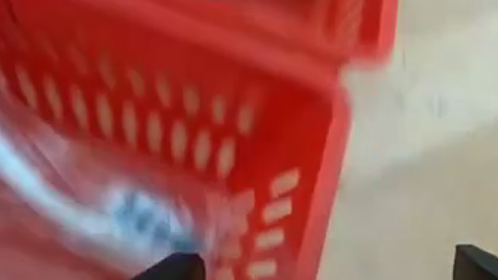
Report fingertip-to-toothbrush at pixel 150,234 range.
Answer:
0.058 metres
